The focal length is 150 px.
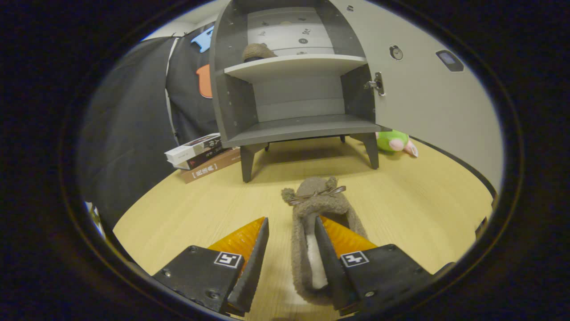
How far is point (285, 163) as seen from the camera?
15.43 inches

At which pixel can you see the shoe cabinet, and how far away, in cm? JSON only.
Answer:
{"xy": [293, 89], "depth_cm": 41.5}

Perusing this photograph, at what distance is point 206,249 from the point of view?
0.220ft

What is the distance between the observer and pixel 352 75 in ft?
0.974

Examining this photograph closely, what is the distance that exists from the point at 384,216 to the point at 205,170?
1.510 feet

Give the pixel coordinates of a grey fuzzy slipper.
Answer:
[318, 200]

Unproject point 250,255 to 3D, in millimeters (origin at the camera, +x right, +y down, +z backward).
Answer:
(-26, 68, -77)

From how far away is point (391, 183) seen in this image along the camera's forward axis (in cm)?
23.5

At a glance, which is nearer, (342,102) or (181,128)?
(342,102)

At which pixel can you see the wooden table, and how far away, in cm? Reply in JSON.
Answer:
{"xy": [178, 214], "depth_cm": 23.0}

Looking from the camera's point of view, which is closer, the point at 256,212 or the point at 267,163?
the point at 256,212

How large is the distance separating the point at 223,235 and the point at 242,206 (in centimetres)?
7.6

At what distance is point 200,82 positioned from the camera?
0.608m

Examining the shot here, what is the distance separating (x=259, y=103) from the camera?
445mm

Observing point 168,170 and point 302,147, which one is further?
point 168,170

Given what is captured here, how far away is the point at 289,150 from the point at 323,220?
377 mm

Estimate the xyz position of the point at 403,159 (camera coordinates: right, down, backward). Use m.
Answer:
(0.305, -0.020, -0.304)

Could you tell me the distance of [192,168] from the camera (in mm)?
369

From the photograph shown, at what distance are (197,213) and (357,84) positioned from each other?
0.499 meters

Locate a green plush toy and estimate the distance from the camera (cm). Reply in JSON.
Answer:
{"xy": [394, 141], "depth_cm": 30.7}

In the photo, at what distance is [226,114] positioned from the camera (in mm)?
257
